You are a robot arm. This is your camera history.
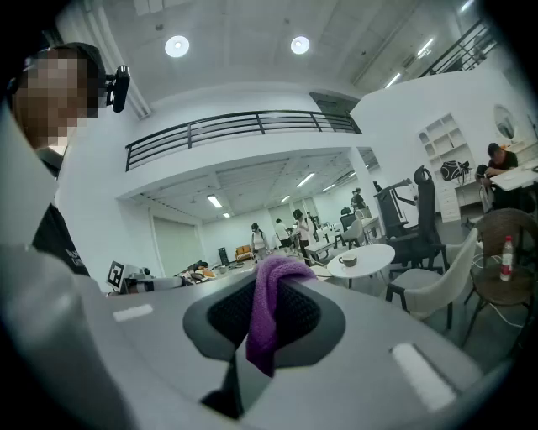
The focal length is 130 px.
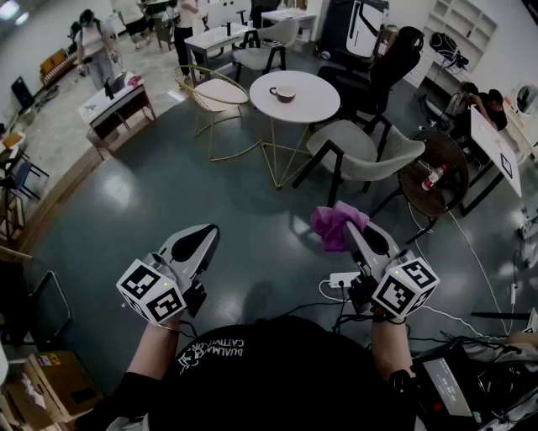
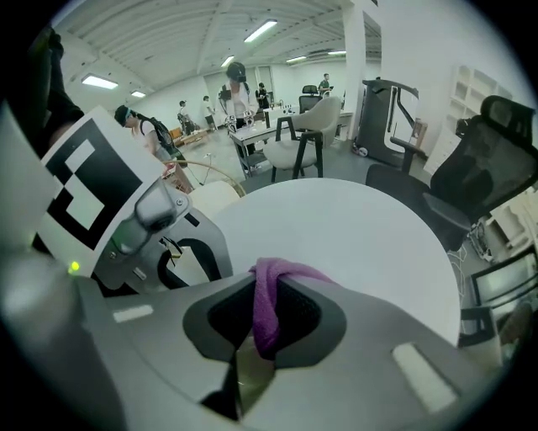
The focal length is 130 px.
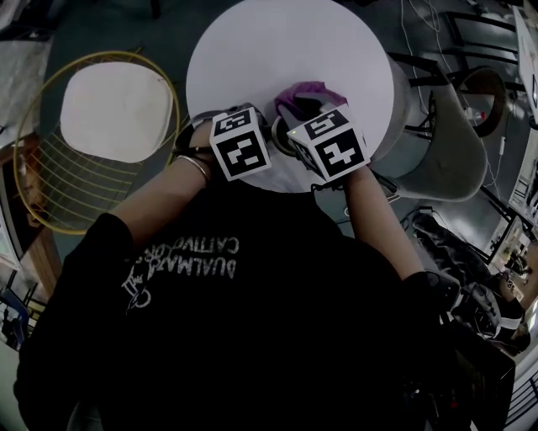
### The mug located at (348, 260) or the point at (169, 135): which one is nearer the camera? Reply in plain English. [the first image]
The mug located at (348, 260) is nearer the lens.

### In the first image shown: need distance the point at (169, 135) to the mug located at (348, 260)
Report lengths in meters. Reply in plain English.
It's about 3.60 meters.

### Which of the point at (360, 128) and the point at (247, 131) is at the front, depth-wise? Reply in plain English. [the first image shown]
the point at (247, 131)

